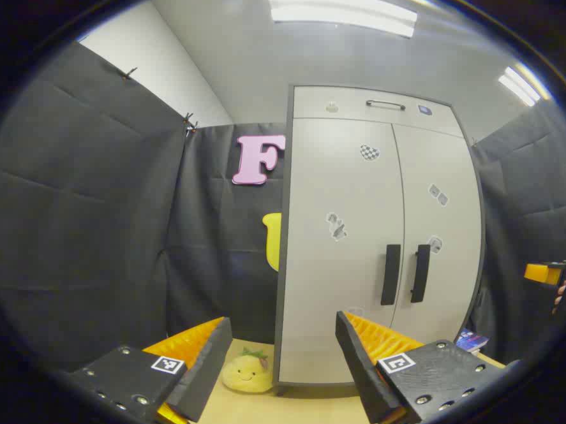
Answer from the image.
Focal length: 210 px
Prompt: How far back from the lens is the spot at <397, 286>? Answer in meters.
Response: 0.383 m

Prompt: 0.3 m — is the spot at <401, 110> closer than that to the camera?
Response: no

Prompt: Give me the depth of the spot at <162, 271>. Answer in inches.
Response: 34.1 in

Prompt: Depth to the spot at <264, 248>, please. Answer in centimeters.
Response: 93.4 cm

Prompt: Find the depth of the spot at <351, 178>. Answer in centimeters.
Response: 43.3 cm

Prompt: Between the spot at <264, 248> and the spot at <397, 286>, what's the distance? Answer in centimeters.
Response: 65.1 cm

